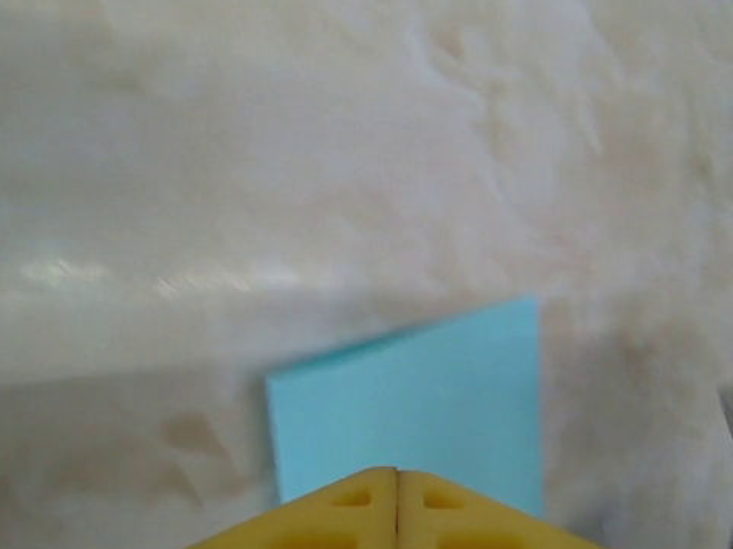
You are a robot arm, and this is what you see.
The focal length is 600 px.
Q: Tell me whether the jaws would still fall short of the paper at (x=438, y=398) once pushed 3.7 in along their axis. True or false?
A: false
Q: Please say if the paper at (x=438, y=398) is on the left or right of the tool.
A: right
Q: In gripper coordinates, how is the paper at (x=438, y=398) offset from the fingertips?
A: right by 0.5 in, down by 1.2 in, forward by 2.7 in
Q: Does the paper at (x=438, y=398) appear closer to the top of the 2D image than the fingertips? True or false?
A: true
